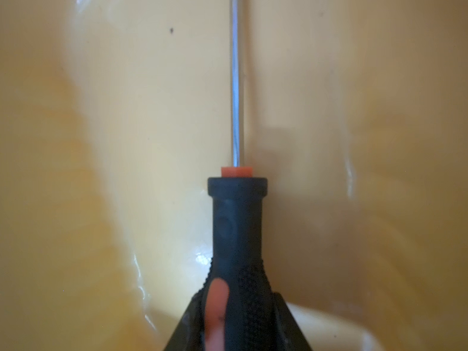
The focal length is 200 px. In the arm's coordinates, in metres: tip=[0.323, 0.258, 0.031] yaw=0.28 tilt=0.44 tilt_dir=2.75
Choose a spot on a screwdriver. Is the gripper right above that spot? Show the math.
Screwdriver: pixel (263, 332)
Where the gripper would land: (236, 301)
Error right in the picture ≈ 0.017 m
Error up in the picture ≈ 0.005 m, after correcting for the viewing angle (in raw pixels, the point is below the landing spot)
Picture right, in the arm's axes = (cos(yaw), sin(yaw)) = (cos(0.28), sin(0.28)) = (0.961, 0.276)
Picture up, in the arm's axes = (-sin(yaw), cos(yaw)) = (-0.276, 0.961)
Move = error right × picture right + error up × picture up = 0.017 × (0.961, 0.276) + 0.005 × (-0.276, 0.961) = (0.015, 0.009) m
New position = tip + move = (0.323, 0.258) + (0.015, 0.009) = (0.338, 0.267) m
Length of the move = √(0.015² + 0.009²) = 0.017 m
Lined up (within 0.02 m)? 0.017 < 0.02, so yes
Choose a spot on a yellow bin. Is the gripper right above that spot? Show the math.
Yellow bin: pixel (387, 90)
Where the gripper would land: (236, 301)
Error right in the picture ≈ 0.054 m
Error up in the picture ≈ 0.086 m
Picture right, in the arm's axes = (cos(yaw), sin(yaw)) = (cos(0.28), sin(0.28)) = (0.961, 0.276)
Picture up, in the arm's axes = (-sin(yaw), cos(yaw)) = (-0.276, 0.961)
Move = error right × picture right + error up × picture up = 0.054 × (0.961, 0.276) + 0.086 × (-0.276, 0.961) = (0.028, 0.098) m
New position = tip + move = (0.323, 0.258) + (0.028, 0.098) = (0.351, 0.356) m
Length of the move = √(0.028² + 0.098²) = 0.102 m
Lined up (within 0.02 m)? 0.102 ≥ 0.02, so no
